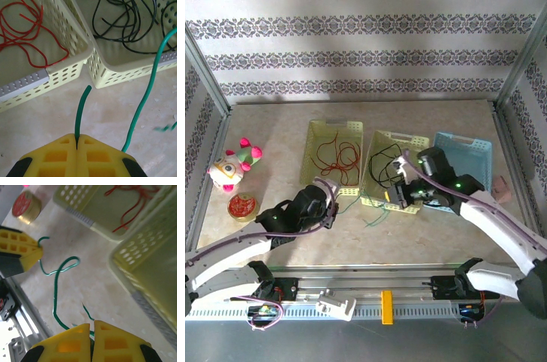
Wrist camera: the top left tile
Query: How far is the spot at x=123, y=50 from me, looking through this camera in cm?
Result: Its depth is about 28.2 centimeters.
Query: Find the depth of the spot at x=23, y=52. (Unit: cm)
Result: That's 24.9 centimeters.
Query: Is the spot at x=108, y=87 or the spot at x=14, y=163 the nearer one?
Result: Looks like the spot at x=14, y=163.
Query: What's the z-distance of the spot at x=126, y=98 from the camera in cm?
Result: Close to 24.8 centimeters.
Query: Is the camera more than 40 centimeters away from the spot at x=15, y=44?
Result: no
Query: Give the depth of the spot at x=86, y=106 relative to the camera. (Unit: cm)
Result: It's roughly 23.3 centimeters from the lens.
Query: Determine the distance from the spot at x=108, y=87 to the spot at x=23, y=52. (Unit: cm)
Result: About 16.2 centimeters apart.
